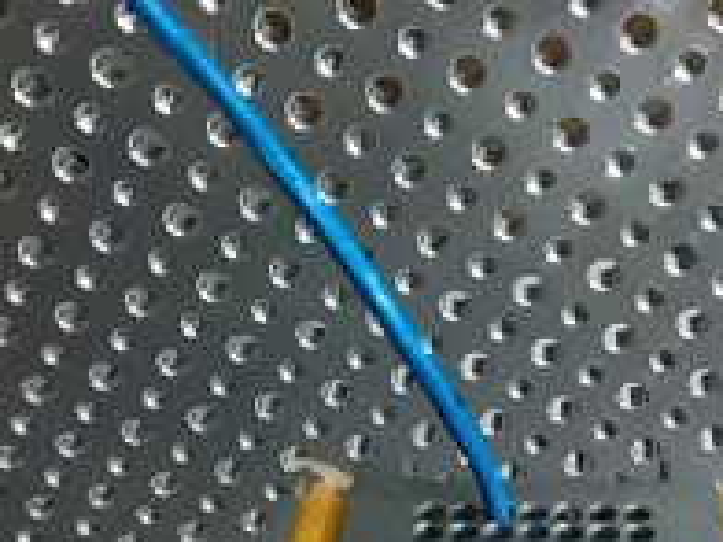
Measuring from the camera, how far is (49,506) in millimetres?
350

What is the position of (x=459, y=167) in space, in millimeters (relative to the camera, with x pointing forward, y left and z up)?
(272, -24, 25)

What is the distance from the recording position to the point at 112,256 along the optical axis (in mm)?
298

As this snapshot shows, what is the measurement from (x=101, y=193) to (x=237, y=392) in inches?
2.58

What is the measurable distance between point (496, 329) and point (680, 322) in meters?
0.050

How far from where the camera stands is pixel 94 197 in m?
0.290

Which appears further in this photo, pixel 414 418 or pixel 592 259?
pixel 414 418

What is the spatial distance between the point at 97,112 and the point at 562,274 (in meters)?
0.120

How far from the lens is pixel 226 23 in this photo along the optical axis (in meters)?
0.263

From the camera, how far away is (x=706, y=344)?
0.287 meters

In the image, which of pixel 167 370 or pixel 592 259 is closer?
pixel 592 259

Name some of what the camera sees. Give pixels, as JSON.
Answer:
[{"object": "blue cable", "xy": [289, 186]}]

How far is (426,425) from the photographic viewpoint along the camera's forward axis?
0.315 metres

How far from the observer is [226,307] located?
0.301 metres

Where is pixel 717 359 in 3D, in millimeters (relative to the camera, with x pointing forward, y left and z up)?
(289, -95, -23)

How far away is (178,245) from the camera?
0.294 meters

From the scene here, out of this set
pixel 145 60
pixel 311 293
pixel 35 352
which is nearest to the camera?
pixel 145 60

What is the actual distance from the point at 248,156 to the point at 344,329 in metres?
0.053
